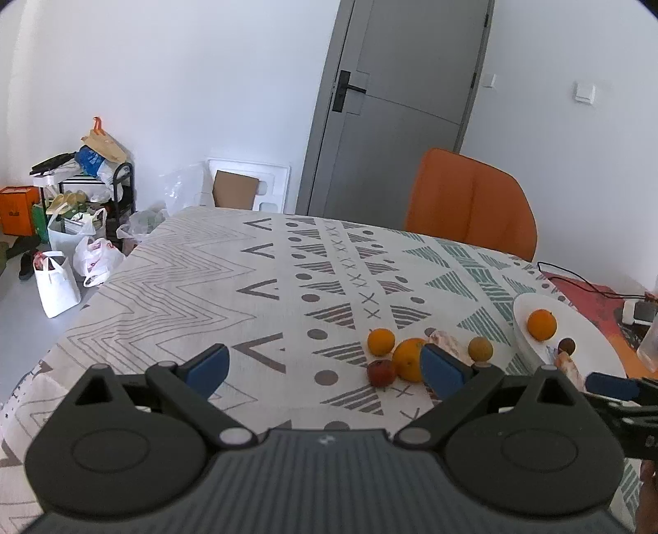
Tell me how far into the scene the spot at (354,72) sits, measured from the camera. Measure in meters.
around 1.361 m
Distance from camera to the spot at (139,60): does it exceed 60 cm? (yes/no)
yes
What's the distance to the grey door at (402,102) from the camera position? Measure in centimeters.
around 147.2 cm
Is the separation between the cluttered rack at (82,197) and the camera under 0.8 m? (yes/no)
no
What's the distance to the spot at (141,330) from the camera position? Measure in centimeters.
around 22.7 cm
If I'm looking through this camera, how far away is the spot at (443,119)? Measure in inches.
around 60.6 in
